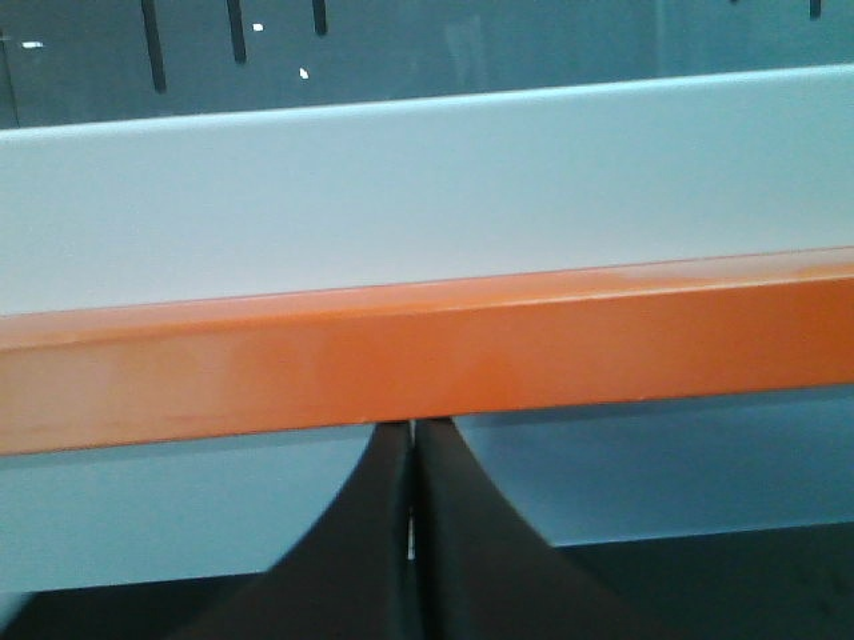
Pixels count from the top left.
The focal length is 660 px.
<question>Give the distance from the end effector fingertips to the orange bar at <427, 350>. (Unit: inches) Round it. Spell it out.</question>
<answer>one inch</answer>
